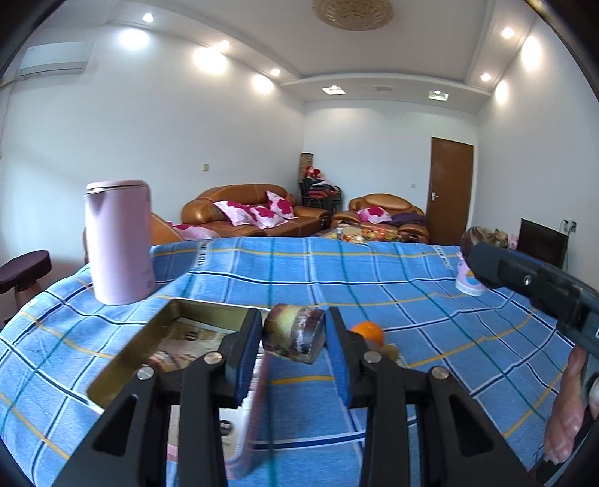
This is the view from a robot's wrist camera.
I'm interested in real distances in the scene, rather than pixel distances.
### Estimate the distance that separates the spot at pixel (x=364, y=286) and the spot at pixel (x=349, y=188).
The segment joining the spot at pixel (x=364, y=286) and the spot at pixel (x=349, y=188) has a length of 4124 millimetres.

### Measure the straight-line distance from the spot at pixel (x=471, y=194) to the spot at pixel (x=240, y=274).
Measured point to point, the spot at pixel (x=471, y=194) and the spot at pixel (x=240, y=274) are 4539 millimetres apart.

### Along the viewing direction, how far away is the spot at pixel (x=460, y=282)?
The picture puts the spot at pixel (x=460, y=282) at a depth of 438 millimetres.

